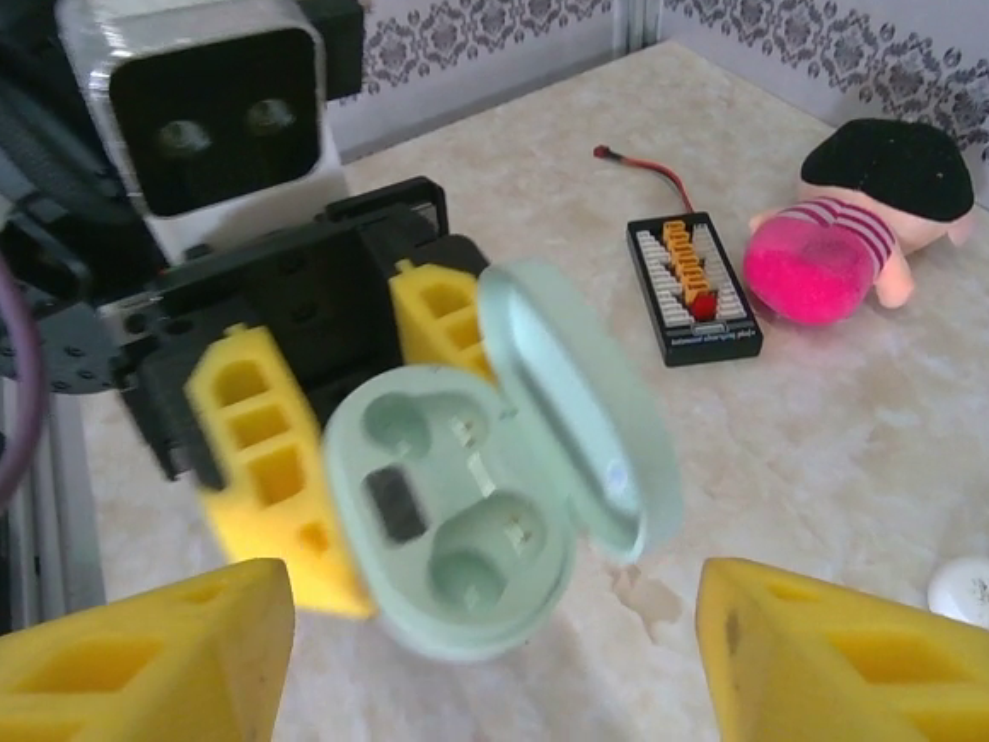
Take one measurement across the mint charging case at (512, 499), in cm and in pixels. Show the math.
Real size ≈ 5.3 cm
Endpoints: (415, 365), (569, 578)
Size in the image = √((569 - 415)² + (578 - 365)²) = 263 px
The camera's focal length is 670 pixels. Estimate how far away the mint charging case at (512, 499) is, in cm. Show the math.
Depth = focal length × real size / size in the image = 670 × 5.3 / 263 = 13.5 cm
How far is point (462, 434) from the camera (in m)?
0.14
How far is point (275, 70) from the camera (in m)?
0.14
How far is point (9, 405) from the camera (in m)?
0.52
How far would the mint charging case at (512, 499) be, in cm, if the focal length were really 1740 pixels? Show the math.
Depth = focal length × real size / size in the image = 1740 × 5.3 / 263 = 35.1 cm
